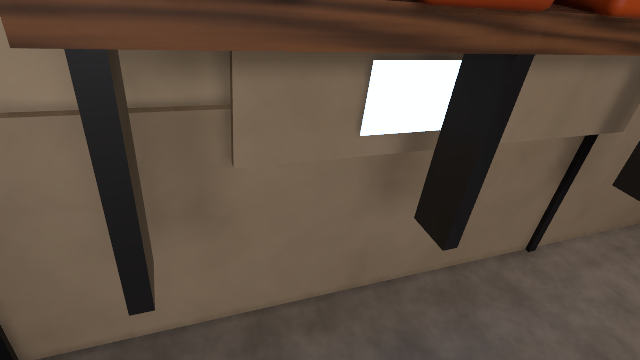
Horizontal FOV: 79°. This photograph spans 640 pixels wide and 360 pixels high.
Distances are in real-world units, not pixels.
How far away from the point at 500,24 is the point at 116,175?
0.885m

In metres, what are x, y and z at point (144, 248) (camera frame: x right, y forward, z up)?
(-0.402, 0.886, -0.157)

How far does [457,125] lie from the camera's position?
3.817 ft

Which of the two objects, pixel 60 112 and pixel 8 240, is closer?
pixel 60 112

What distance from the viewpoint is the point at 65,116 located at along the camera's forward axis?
1.170m

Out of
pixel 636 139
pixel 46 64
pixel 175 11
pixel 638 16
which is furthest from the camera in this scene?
pixel 636 139

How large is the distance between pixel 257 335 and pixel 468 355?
102.8cm

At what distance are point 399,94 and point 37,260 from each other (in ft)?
4.674

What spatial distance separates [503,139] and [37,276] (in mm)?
1948

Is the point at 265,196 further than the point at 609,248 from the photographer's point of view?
No

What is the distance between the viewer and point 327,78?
124.3 cm

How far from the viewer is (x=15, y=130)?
1.143 metres

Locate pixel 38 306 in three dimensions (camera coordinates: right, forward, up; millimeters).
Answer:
(-1093, 1502, -491)

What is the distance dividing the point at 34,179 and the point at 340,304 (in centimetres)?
147.0

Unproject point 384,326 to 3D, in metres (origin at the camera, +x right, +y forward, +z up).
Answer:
(0.329, 1.972, -0.747)

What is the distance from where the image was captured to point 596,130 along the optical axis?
1913mm

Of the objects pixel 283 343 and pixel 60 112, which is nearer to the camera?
pixel 60 112

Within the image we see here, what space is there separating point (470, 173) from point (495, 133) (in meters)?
0.134

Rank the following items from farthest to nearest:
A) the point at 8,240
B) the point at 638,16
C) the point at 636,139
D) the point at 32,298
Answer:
the point at 636,139, the point at 32,298, the point at 8,240, the point at 638,16

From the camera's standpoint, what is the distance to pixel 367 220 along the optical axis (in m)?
1.903

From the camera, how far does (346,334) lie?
1908mm

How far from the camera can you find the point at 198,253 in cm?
164.0

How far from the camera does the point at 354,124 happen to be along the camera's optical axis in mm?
1378
